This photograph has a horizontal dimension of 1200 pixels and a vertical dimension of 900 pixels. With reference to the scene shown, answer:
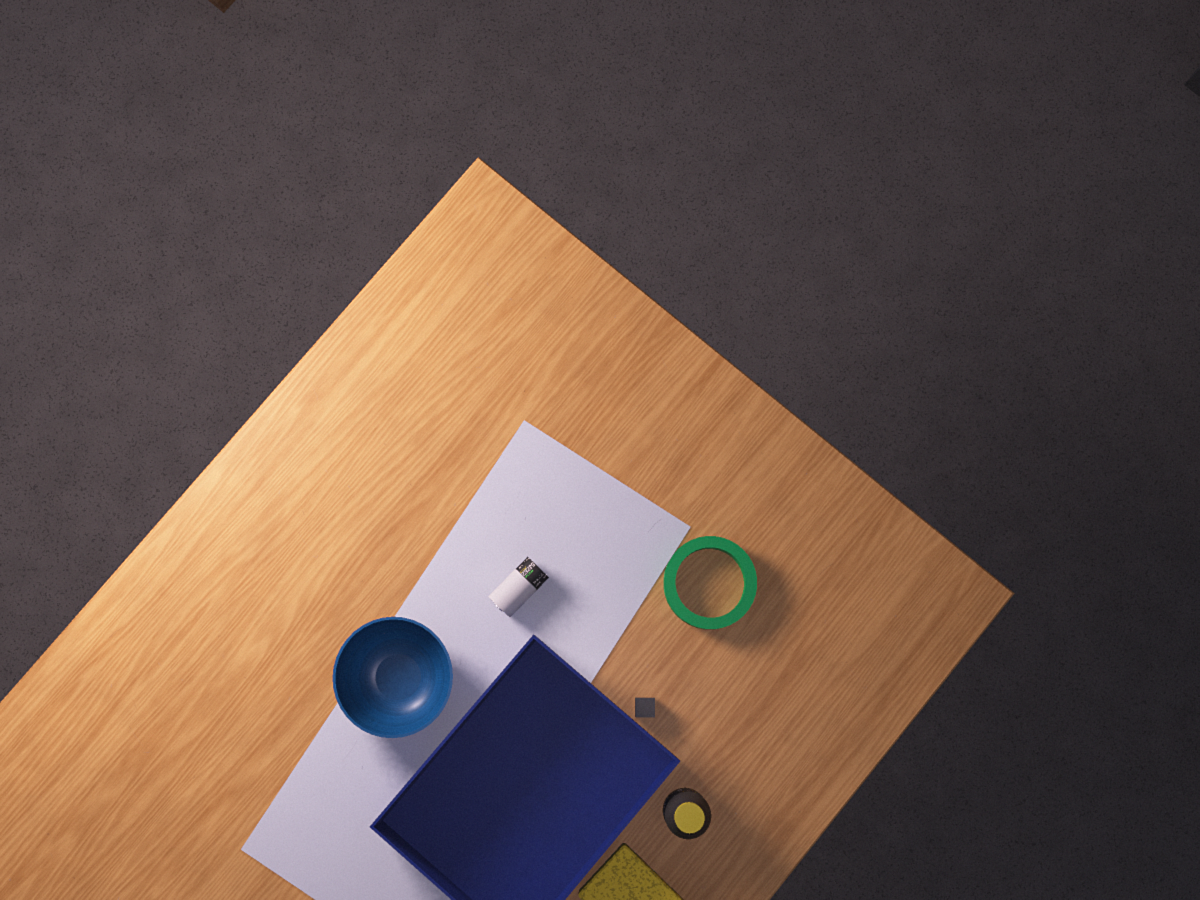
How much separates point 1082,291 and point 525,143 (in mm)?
994

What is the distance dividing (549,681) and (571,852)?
0.599ft

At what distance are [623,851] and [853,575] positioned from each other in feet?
1.273

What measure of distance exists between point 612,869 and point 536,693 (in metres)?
0.202

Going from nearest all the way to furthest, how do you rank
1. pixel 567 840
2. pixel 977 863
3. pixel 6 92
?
pixel 567 840, pixel 977 863, pixel 6 92

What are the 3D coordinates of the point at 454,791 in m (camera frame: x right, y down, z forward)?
(-0.156, 0.367, 1.752)

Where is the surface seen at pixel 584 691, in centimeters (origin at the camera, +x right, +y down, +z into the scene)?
(-1.7, 26.2, 176.6)

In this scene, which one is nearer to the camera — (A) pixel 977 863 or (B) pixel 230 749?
(B) pixel 230 749

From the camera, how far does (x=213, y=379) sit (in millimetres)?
2780

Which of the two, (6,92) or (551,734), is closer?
(551,734)

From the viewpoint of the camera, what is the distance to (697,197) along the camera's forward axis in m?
2.823

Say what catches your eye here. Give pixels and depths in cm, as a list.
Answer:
- block (644, 707): 174.7 cm
- bowl (392, 677): 176.7 cm

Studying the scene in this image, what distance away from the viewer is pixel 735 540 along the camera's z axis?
179.3 centimetres

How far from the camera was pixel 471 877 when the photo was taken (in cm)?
173.9

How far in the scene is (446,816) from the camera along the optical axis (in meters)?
1.748

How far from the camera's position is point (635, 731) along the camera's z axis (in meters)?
1.760

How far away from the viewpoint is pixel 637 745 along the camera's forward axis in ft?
5.768

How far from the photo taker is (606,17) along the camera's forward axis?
2.869m
